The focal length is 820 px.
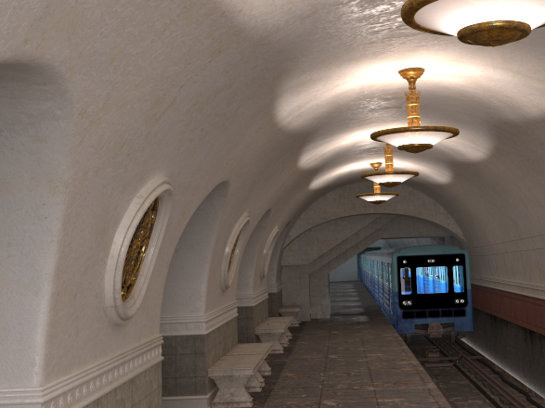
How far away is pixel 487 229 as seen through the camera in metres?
19.2

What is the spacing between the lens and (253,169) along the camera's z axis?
10.8m

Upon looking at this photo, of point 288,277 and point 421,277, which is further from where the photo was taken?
point 288,277

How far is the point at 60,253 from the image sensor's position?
5.16 metres

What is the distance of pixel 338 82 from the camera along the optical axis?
29.8ft

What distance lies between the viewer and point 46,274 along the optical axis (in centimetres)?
512

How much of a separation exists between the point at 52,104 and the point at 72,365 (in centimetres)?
215

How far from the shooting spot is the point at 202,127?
7.03 meters

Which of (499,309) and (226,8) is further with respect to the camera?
(499,309)

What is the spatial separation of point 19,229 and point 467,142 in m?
9.79

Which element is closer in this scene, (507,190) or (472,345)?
(507,190)

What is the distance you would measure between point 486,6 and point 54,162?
8.27ft

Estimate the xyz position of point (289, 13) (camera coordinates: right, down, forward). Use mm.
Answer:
(120, -1389, 5928)

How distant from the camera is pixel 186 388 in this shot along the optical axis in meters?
11.1

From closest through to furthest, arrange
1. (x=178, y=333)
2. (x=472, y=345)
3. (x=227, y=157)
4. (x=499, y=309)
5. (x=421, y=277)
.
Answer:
(x=227, y=157) → (x=178, y=333) → (x=499, y=309) → (x=421, y=277) → (x=472, y=345)

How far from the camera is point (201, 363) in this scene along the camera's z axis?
1107 centimetres

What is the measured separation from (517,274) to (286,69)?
37.6 ft

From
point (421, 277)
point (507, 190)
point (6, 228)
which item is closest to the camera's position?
point (6, 228)

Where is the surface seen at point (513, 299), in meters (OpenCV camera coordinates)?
(5.30, 2.09, 17.93)

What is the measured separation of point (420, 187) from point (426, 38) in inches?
587

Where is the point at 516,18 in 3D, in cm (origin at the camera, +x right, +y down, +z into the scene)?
(128, -97, 418)

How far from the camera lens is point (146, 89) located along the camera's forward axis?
517cm

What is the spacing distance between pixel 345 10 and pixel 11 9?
368cm
